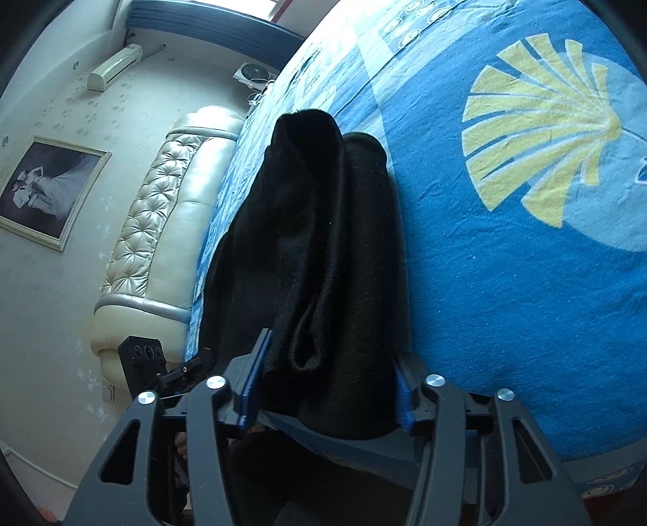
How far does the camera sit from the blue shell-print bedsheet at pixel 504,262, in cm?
7.7 cm
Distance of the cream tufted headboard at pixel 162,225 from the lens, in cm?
116.1 cm
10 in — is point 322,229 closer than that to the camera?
yes
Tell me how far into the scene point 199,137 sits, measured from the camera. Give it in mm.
1421 mm
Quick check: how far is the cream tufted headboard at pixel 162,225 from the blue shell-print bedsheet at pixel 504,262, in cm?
149.5 cm
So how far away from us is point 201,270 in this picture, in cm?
105.8 cm
